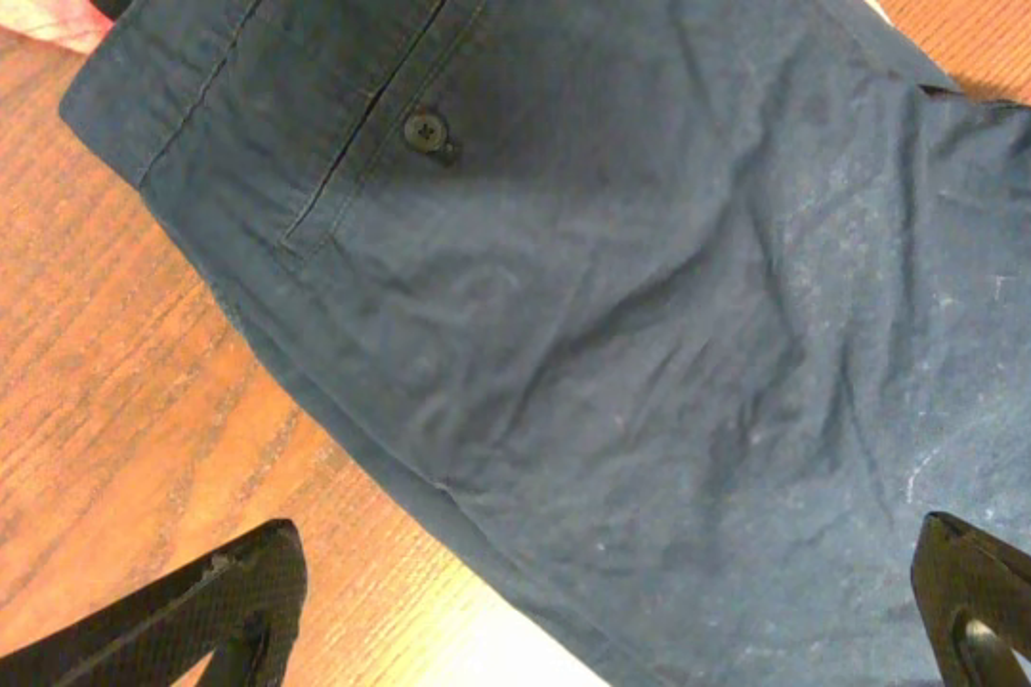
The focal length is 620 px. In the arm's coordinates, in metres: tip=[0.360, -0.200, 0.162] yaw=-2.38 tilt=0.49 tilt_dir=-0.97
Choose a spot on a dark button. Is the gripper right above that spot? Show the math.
Dark button: at (424, 124)
Where the gripper would land: (573, 449)
Offset right in the image ≈ -0.057 m
Offset up in the image ≈ 0.125 m
Image right, in the arm's axes = (cos(yaw), sin(yaw)) = (cos(-2.38), sin(-2.38)) = (-0.724, -0.690)
Image up, in the arm's axes = (-sin(yaw), cos(yaw)) = (0.690, -0.724)
Move = offset right * image right + offset up * image up = -0.057 * (-0.724, -0.690) + 0.125 * (0.690, -0.724) = (0.128, -0.051) m
New position = tip + move = (0.360, -0.200) + (0.128, -0.051) = (0.488, -0.251) m
Distance to move = sqrt(0.128^2 + (-0.051)^2) = 0.138 m
Lined up (within 0.02 m)? 0.138 >= 0.02, so no
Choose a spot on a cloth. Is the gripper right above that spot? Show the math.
Cloth: at (709, 302)
Where the gripper would land: (573, 449)
Offset right in the image ≈ 0.054 m
Offset up in the image ≈ 0.059 m
Image right, in the arm's axes = (cos(yaw), sin(yaw)) = (cos(-2.38), sin(-2.38)) = (-0.724, -0.690)
Image up, in the arm's axes = (-sin(yaw), cos(yaw)) = (0.690, -0.724)
Move = offset right * image right + offset up * image up = 0.054 * (-0.724, -0.690) + 0.059 * (0.690, -0.724) = (0.002, -0.080) m
New position = tip + move = (0.360, -0.200) + (0.002, -0.080) = (0.362, -0.280) m
Distance to move = sqrt(0.002^2 + (-0.080)^2) = 0.080 m
Lined up (within 0.02 m)? 0.080 >= 0.02, so no
